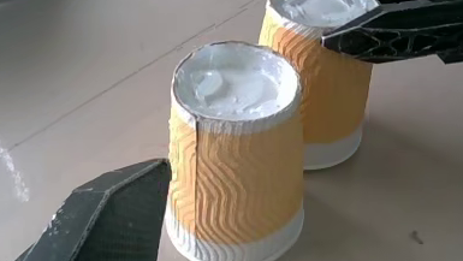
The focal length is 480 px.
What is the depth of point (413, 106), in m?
0.318
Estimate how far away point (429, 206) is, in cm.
25.7
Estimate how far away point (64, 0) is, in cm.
38.2
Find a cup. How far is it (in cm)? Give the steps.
Pixel: (235, 203)
Endpoints: (170, 156), (302, 156)
Apparent size = 302 - 170 = 132 px
Physical size ≈ 5.6 cm
Distance from the camera = focal length × physical size / apparent size = 480 × 5.6 / 132 = 20.4 cm
